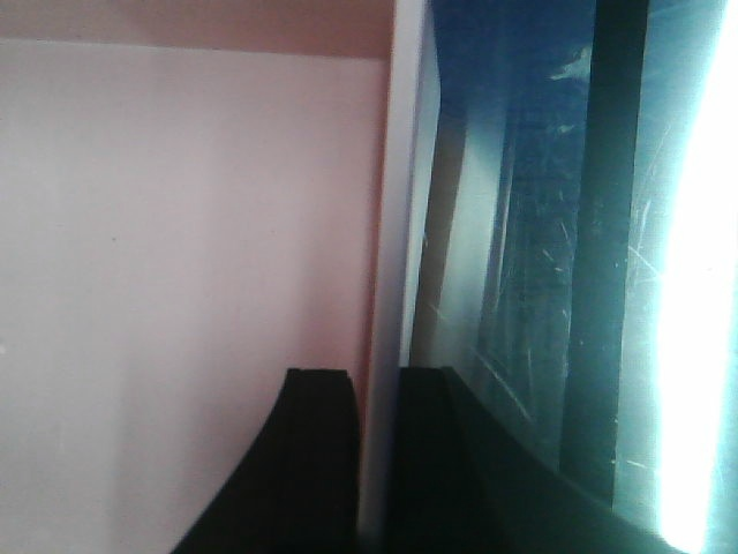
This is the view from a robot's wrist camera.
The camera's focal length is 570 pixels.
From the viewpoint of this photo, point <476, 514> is 2.7 inches away.
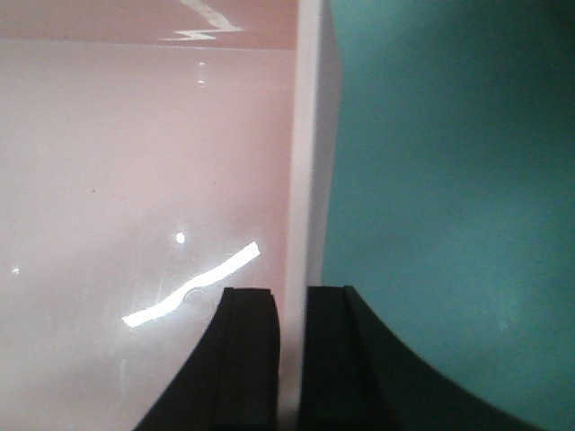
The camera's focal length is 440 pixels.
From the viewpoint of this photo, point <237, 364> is 3.2 inches away.
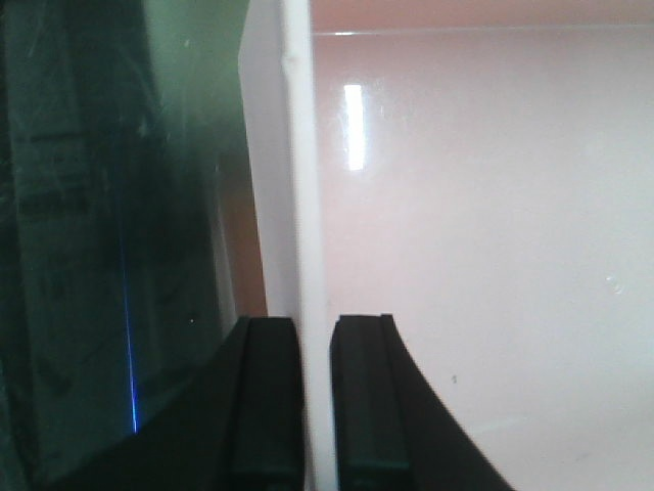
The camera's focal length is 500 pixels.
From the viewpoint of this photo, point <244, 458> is 2.9 inches away.
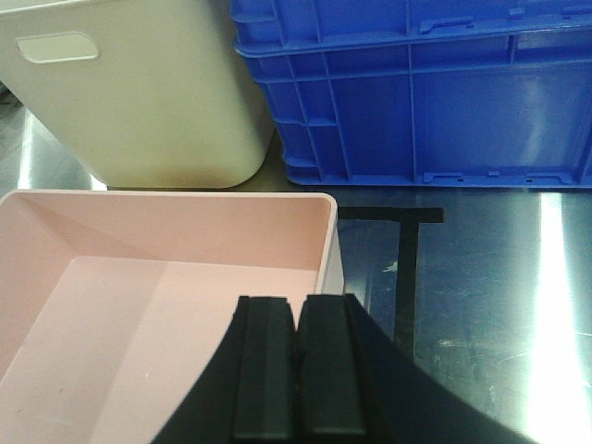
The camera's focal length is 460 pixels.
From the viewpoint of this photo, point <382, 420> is 2.7 inches away.
